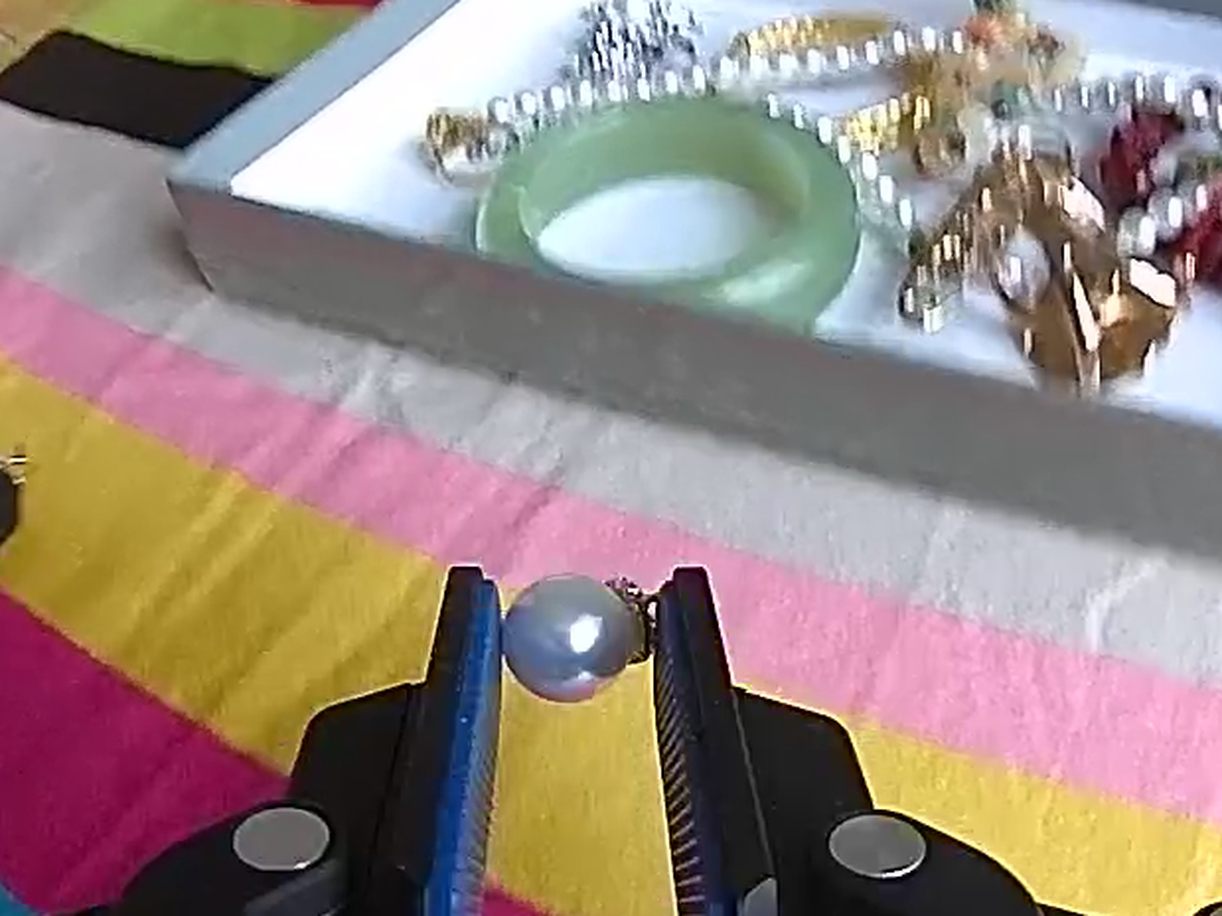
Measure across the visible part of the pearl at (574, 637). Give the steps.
Actual size ≈ 1.3 cm
Edge pixels: (574, 577), (574, 701)
Size in the image = 701 − 577 = 124 px
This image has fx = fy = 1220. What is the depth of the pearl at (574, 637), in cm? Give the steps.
Depth = focal length × actual size / size in the image = 1220 × 1.3 / 124 = 12.8 cm
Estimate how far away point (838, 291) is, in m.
0.227
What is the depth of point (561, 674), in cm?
11.9
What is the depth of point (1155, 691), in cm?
15.9
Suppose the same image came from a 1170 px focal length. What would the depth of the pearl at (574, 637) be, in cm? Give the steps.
Depth = focal length × actual size / size in the image = 1170 × 1.3 / 124 = 12.3 cm
